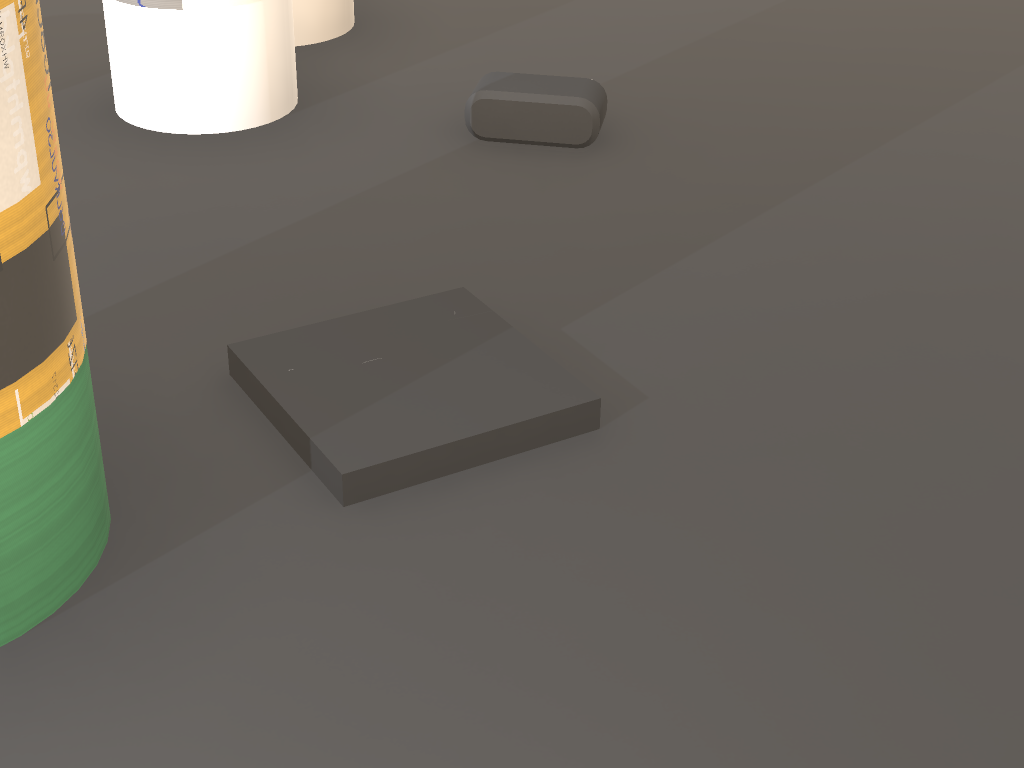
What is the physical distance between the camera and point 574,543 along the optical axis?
0.303 metres

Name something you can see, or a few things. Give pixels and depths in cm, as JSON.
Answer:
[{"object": "charger", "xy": [536, 109], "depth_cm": 47.9}]

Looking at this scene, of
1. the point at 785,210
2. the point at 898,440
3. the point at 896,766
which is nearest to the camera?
the point at 896,766

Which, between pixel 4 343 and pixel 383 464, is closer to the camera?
pixel 4 343

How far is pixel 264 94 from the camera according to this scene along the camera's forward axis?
19.46 inches

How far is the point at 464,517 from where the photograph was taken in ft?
1.017

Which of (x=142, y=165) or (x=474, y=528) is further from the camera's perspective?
(x=142, y=165)

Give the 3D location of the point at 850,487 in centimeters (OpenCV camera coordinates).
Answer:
(7.0, 2.1, 32.1)

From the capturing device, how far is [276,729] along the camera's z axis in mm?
256

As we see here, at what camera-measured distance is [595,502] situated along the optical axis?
1.034ft

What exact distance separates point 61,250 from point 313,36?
32.1cm

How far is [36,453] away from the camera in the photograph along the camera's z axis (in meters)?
0.267

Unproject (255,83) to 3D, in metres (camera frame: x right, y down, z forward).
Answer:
(-0.081, -0.095, 0.490)

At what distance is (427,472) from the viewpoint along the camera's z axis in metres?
0.320

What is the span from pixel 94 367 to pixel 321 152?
142mm

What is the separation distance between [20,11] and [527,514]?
135 mm

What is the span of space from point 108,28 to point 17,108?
259 mm

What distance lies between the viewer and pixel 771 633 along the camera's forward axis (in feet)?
0.918
